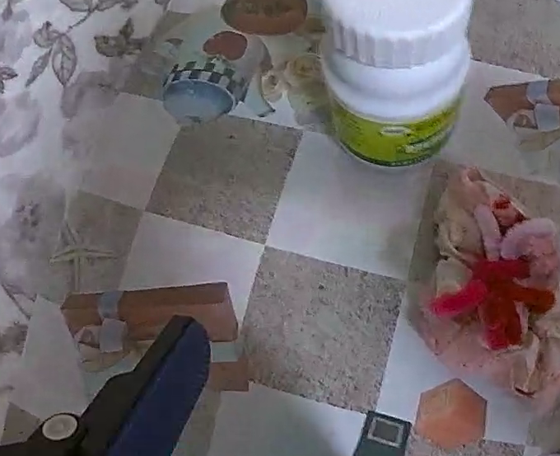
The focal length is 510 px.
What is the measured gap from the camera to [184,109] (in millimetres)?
268

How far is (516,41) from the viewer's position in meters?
0.241

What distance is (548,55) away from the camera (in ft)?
0.770

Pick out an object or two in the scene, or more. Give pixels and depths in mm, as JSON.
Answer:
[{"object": "white bottle", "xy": [397, 47], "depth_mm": 143}]

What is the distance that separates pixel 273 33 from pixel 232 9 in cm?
3.5

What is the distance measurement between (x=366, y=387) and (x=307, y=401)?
0.026 meters

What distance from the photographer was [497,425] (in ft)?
0.622

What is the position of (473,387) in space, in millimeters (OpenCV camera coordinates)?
(79, 70, 197)

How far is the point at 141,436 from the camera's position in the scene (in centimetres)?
8.7

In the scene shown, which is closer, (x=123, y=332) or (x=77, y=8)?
(x=123, y=332)

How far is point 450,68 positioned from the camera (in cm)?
16.2

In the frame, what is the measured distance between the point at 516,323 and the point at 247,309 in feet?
0.383

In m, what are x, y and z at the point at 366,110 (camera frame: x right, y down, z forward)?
(0.031, -0.043, 0.179)

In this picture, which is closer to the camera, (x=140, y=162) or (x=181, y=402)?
(x=181, y=402)

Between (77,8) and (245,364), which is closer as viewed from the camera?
(245,364)

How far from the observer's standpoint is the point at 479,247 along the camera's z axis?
188 millimetres

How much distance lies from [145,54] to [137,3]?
48 millimetres

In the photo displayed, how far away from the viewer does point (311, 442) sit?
0.204 metres
